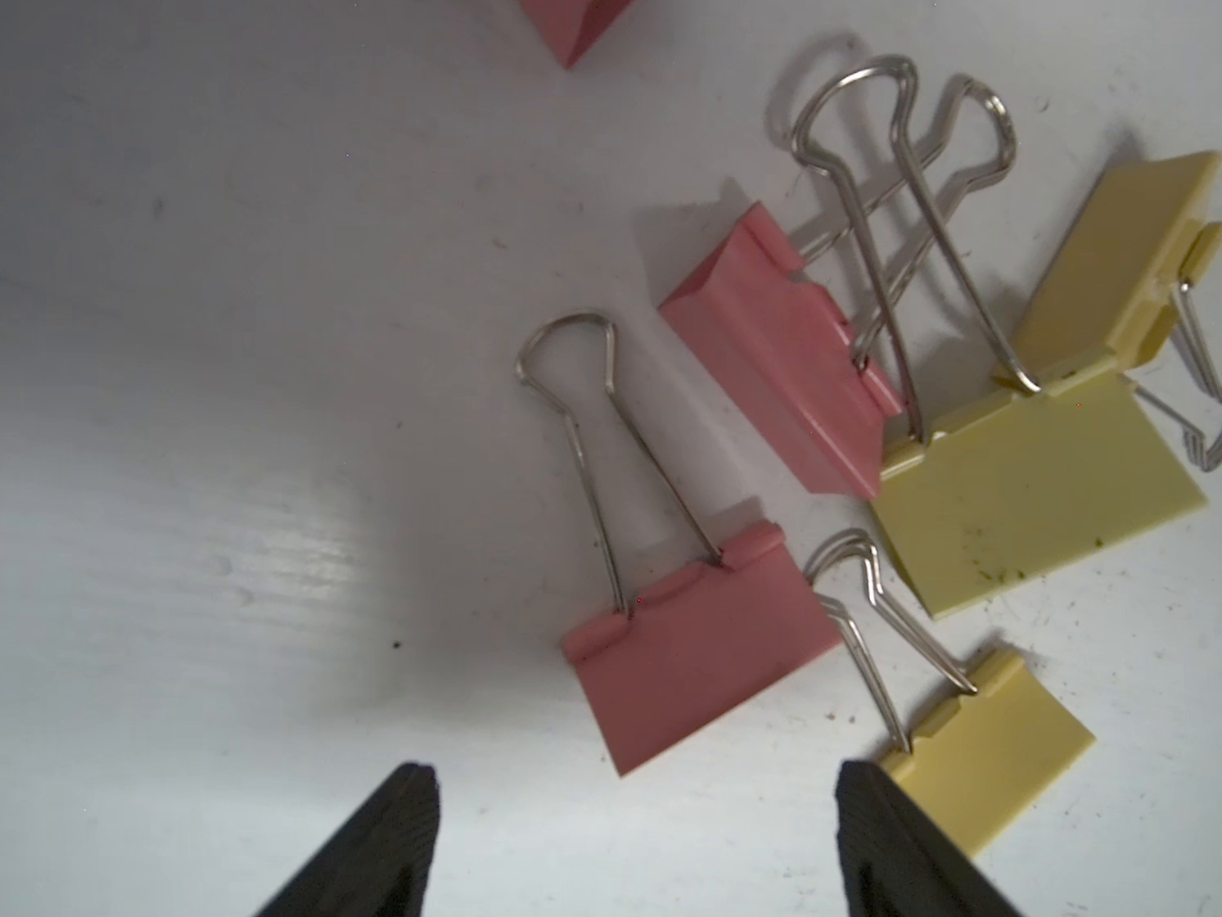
Planning a pinch grasp on the pink clip near (759, 323): how wide is it? A rough figure will do. Tell me briefly.

3 cm, roughly.

Roughly how long would you say the pink clip near (759, 323) is? A rough figure will do. Tell me briefly.

Around 5 cm long.

What depth does the camera see the pink clip near (759, 323) at? A rough figure will do. Tell me briefly.

10 cm or so.

